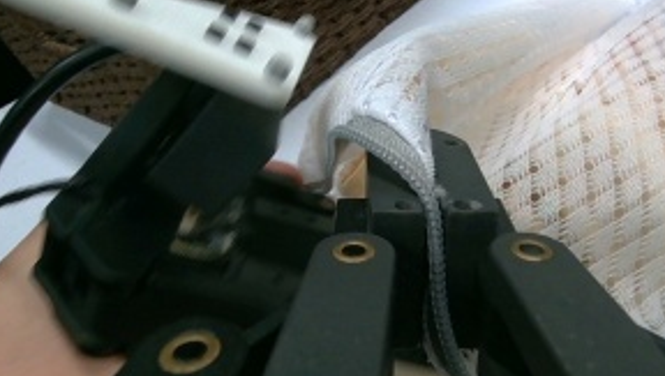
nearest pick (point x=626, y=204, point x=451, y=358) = Point x=451, y=358
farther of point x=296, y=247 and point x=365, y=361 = Point x=296, y=247
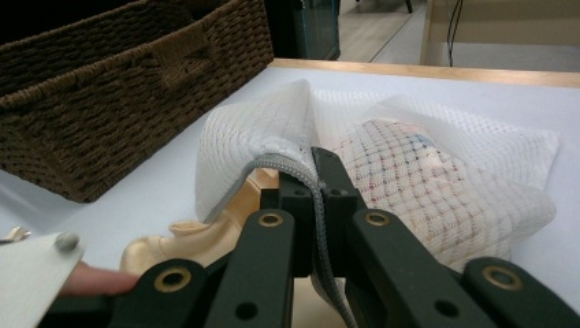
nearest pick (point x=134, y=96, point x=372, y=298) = Point x=372, y=298
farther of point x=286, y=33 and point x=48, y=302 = Point x=286, y=33
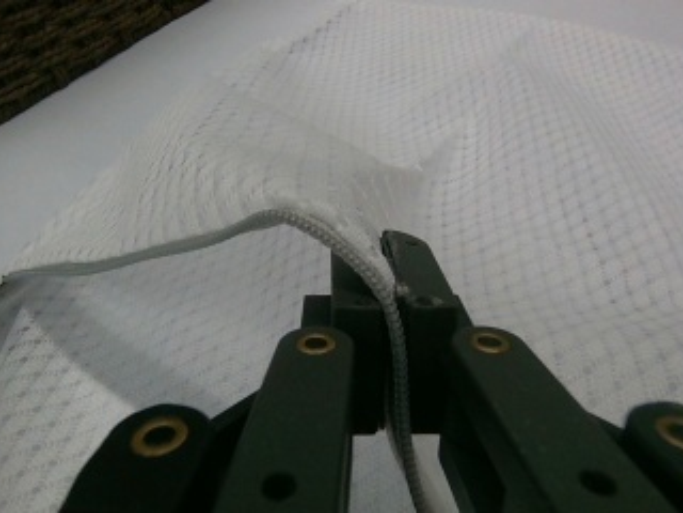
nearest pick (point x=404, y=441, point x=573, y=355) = Point x=404, y=441
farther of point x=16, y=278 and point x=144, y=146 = Point x=144, y=146
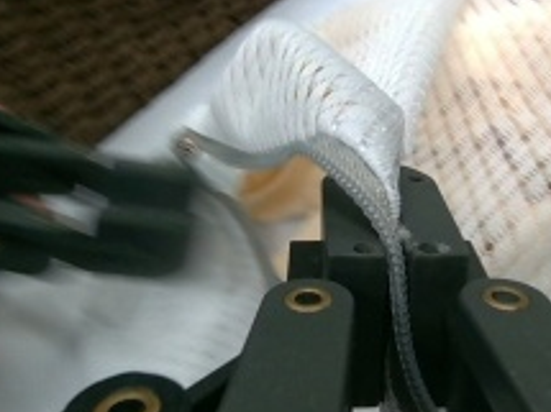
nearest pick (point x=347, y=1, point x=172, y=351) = Point x=172, y=351
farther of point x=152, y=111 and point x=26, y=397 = Point x=152, y=111
